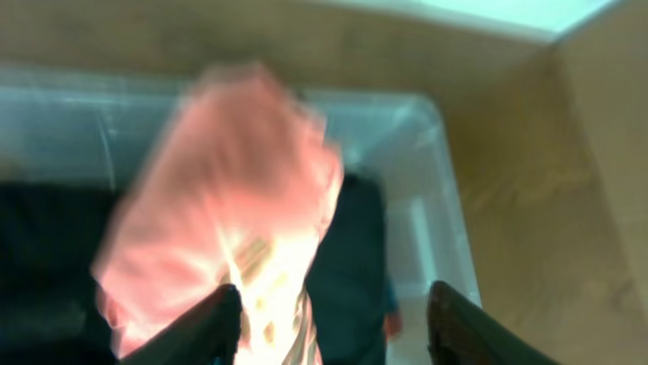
Which of point (x=435, y=106) or point (x=484, y=27) is the shorter distance from the camera?
Answer:
point (x=435, y=106)
In this picture, how far from the camera is point (x=96, y=256)?
Answer:
0.28 metres
I want to know how far point (x=455, y=79) is from the camera.
Answer:
0.55 metres
How far off is point (x=512, y=106) from whoever took this picture?
Answer:
0.60 metres
